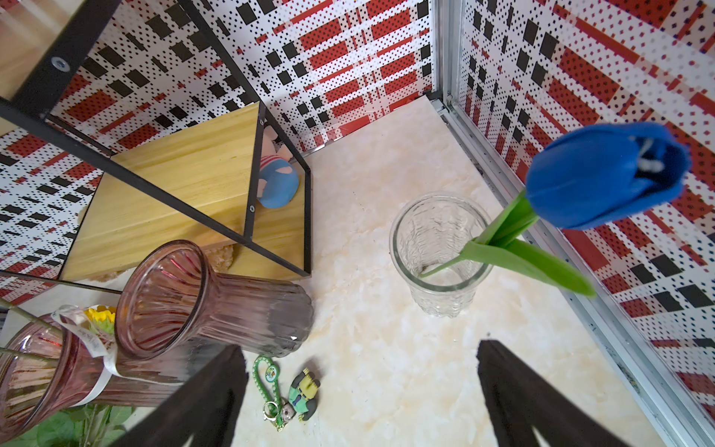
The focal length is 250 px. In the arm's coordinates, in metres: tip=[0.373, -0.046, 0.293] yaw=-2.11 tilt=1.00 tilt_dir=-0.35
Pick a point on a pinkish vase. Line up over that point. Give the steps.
Pinkish vase: at (180, 301)
Where the gripper would land: (420, 368)
Error right in the image: about -0.228 m
Error up in the image: about 0.054 m
Image right, in the arm's axes = (cos(yaw), sin(yaw)) = (cos(-2.11), sin(-2.11)) = (-0.513, -0.858)
Image up, in the arm's axes = (-sin(yaw), cos(yaw)) = (0.858, -0.513)
Move = error right * image right + error up * image up = -0.228 * (-0.513, -0.858) + 0.054 * (0.858, -0.513) = (0.163, 0.168) m
New position = tip + move = (0.373, -0.046) + (0.163, 0.168) = (0.536, 0.122) m
Length of the move = sqrt(0.163^2 + 0.168^2) = 0.234 m
Lined up before moving (within 0.02 m)? 0.234 >= 0.02, so no
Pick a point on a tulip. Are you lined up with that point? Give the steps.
Tulip: at (609, 171)
Where the gripper would land: (420, 368)
Error right in the image: about 0.084 m
Error up in the image: about 0.046 m
Image right, in the arm's axes = (cos(yaw), sin(yaw)) = (cos(-2.11), sin(-2.11)) = (-0.513, -0.858)
Image up, in the arm's axes = (-sin(yaw), cos(yaw)) = (0.858, -0.513)
Move = error right * image right + error up * image up = 0.084 * (-0.513, -0.858) + 0.046 * (0.858, -0.513) = (-0.004, -0.096) m
New position = tip + move = (0.373, -0.046) + (-0.004, -0.096) = (0.369, -0.142) m
Length of the move = sqrt((-0.004)^2 + (-0.096)^2) = 0.096 m
Lined up (within 0.02 m)? 0.096 >= 0.02, so no
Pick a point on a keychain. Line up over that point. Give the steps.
Keychain: at (279, 412)
Where the gripper would land: (420, 368)
Error right in the image: about -0.197 m
Error up in the image: about -0.052 m
Image right, in the arm's axes = (cos(yaw), sin(yaw)) = (cos(-2.11), sin(-2.11)) = (-0.513, -0.858)
Image up, in the arm's axes = (-sin(yaw), cos(yaw)) = (0.858, -0.513)
Move = error right * image right + error up * image up = -0.197 * (-0.513, -0.858) + (-0.052) * (0.858, -0.513) = (0.056, 0.196) m
New position = tip + move = (0.373, -0.046) + (0.056, 0.196) = (0.429, 0.150) m
Length of the move = sqrt(0.056^2 + 0.196^2) = 0.204 m
Lined up before moving (within 0.02 m)? 0.204 >= 0.02, so no
